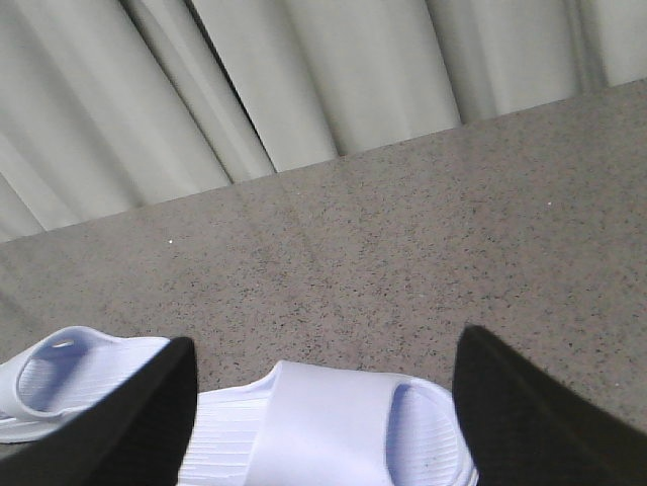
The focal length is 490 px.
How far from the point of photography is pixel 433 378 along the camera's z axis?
13.73 inches

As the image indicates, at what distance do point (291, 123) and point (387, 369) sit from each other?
397mm

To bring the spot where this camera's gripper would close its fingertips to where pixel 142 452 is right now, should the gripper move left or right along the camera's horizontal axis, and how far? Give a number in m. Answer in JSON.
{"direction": "left", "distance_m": 0.031}

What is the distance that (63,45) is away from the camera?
0.68 m

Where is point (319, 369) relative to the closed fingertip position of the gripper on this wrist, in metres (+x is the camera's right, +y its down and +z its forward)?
(-0.006, 0.060, 0.215)

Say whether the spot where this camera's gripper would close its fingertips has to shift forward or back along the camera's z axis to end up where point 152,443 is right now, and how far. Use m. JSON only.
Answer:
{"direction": "back", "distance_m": 0.032}

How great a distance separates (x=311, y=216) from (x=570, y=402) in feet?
1.67

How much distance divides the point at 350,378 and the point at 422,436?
0.180ft

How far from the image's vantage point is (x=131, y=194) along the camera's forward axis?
800 mm

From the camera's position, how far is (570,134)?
528 millimetres

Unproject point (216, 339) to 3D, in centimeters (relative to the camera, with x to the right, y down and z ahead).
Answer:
(-10.4, 10.1, 46.7)

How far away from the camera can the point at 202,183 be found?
29.47 inches

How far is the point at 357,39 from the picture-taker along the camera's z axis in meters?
0.60

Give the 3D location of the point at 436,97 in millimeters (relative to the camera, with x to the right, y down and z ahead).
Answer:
(136, -167, 617)

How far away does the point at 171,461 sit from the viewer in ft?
0.31

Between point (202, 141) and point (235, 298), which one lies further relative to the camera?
point (202, 141)

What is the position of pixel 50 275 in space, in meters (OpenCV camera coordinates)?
(-0.395, 0.062, 0.711)

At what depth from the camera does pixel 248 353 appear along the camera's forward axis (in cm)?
43.6

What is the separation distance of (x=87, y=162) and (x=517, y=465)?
2.619ft

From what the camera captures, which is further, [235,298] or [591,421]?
[235,298]

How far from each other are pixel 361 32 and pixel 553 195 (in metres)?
0.30

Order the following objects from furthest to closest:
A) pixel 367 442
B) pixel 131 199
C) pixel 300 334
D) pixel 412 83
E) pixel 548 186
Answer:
pixel 131 199 > pixel 412 83 > pixel 548 186 > pixel 300 334 > pixel 367 442

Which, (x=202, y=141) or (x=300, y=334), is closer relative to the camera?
(x=300, y=334)

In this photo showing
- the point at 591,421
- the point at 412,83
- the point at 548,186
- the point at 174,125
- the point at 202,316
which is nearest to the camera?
the point at 591,421

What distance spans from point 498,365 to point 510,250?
35.1 centimetres

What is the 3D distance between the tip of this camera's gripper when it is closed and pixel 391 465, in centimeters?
19.3

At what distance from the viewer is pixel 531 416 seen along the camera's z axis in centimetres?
7.8
